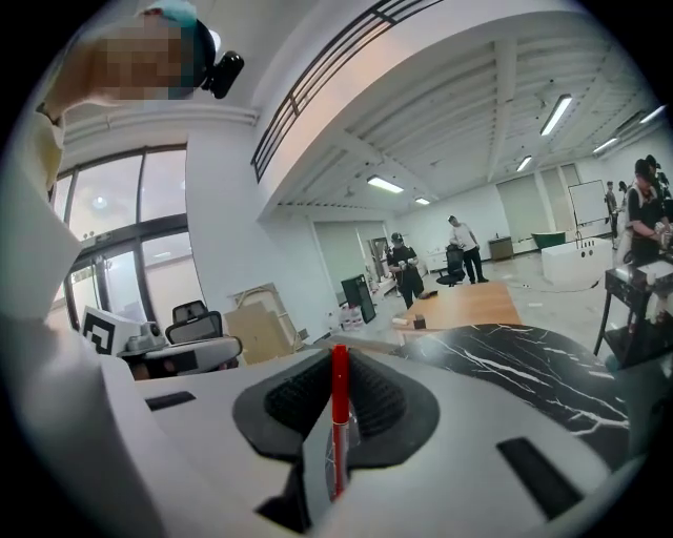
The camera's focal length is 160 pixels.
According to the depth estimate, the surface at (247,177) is 2.80 meters from the camera.
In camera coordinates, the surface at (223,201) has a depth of 2.46 meters.
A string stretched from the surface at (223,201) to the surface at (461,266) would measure 5.33 meters.
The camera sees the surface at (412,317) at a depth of 1.43 meters.
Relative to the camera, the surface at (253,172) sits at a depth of 2.90 meters.
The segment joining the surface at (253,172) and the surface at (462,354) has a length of 4.12 meters.
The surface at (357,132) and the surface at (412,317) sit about 2.30 meters from each other.
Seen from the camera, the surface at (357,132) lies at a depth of 1.69 meters.
